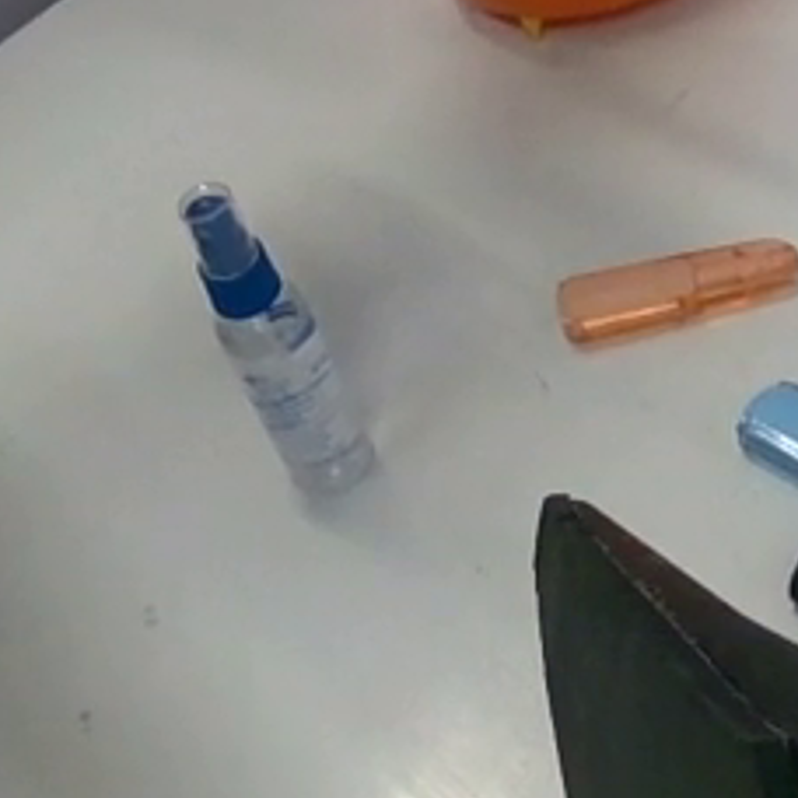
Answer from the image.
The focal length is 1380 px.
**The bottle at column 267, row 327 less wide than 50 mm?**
yes

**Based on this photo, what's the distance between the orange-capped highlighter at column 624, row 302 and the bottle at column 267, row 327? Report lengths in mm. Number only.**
138

